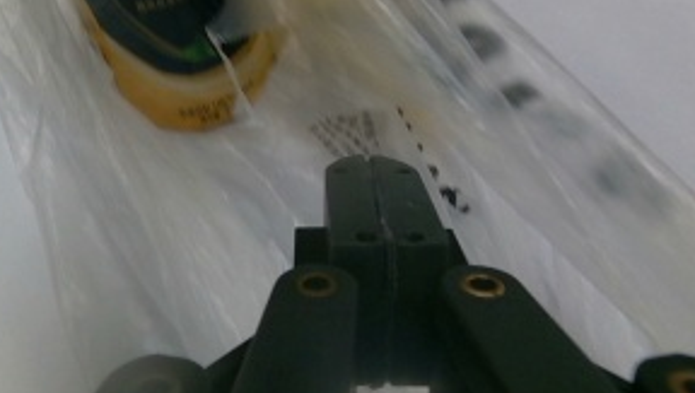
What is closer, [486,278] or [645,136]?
[486,278]

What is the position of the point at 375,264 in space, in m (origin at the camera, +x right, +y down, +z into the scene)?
(0.004, 0.010, 0.082)

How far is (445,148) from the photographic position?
19.5 centimetres

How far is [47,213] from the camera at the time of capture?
0.17m

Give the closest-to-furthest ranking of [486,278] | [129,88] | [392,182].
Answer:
[486,278] → [392,182] → [129,88]

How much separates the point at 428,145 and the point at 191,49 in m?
0.09

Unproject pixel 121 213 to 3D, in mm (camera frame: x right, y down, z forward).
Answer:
(-74, 6, 169)

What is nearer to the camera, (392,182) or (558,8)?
(392,182)

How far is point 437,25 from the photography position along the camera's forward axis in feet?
0.69

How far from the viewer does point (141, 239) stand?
166 millimetres

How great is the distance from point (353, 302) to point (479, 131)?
141mm

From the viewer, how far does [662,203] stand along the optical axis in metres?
0.18

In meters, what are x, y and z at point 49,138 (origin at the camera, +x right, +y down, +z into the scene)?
(-0.107, -0.021, 0.181)

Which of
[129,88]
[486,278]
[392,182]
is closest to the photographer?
[486,278]

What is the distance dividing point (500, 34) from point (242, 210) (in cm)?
12.3

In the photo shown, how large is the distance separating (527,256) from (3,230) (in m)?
0.17

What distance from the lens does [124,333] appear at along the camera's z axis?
153mm

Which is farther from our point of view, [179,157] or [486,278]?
[179,157]

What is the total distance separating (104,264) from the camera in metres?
0.16

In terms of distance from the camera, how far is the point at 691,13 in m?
0.21

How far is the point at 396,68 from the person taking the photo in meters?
0.20

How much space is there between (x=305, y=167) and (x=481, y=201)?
0.06 metres

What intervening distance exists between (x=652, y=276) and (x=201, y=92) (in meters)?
0.16
